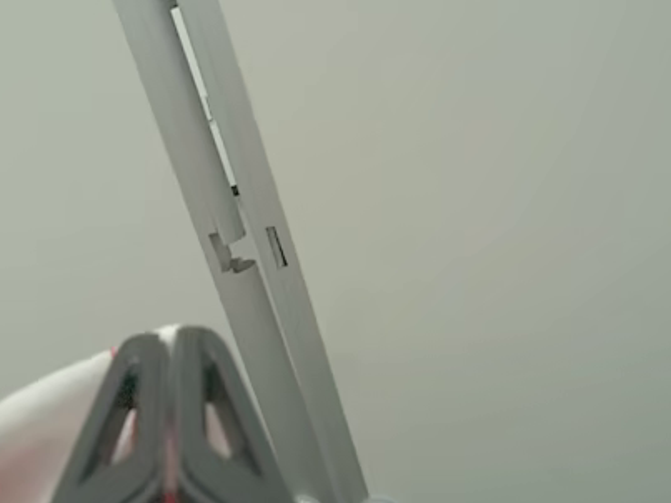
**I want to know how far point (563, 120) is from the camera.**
The camera is 59.0 centimeters from point (563, 120).

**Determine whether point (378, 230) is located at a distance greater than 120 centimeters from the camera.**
Nope

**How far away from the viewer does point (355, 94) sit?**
It's about 60.3 centimeters away.

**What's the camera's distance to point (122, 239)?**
Estimated at 68.4 centimeters.

